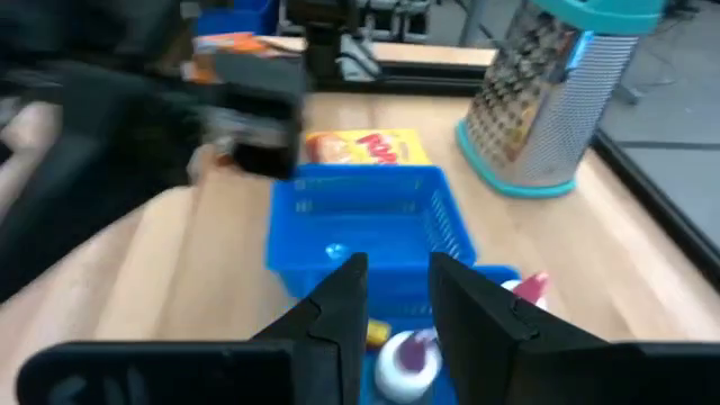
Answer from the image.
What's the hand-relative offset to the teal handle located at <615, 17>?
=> Looks like 0.193 m right, 0.095 m up and 0.226 m forward.
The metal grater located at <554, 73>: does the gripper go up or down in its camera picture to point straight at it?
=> Up, in its own frame.
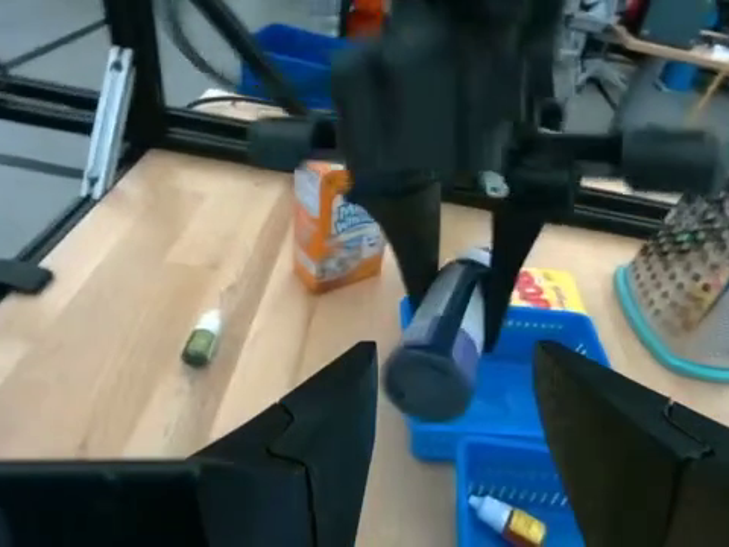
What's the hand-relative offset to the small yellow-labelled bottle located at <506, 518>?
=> Looks like 0.048 m right, 0.182 m down and 0.126 m forward.
